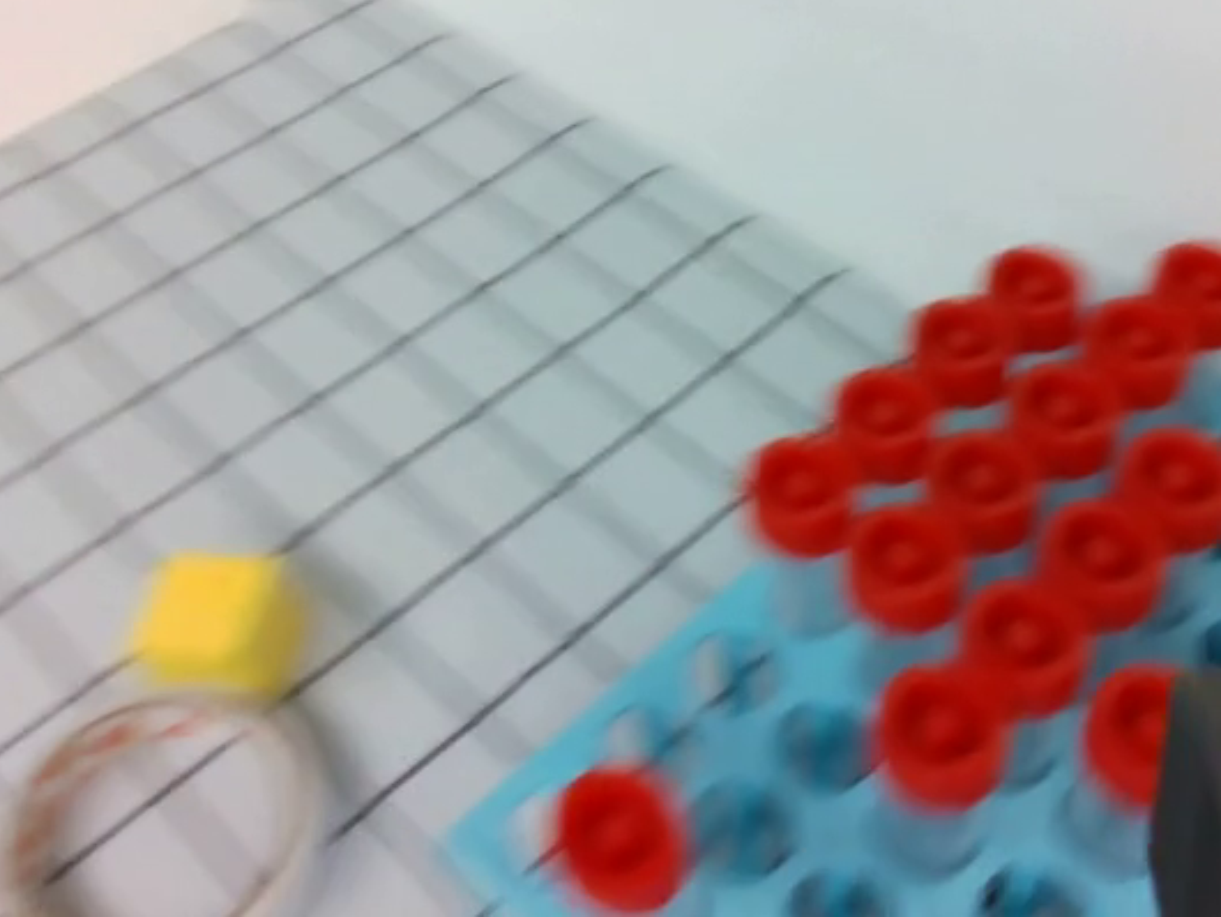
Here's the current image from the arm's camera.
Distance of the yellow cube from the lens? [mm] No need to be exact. 418
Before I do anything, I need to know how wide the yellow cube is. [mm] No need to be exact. 48
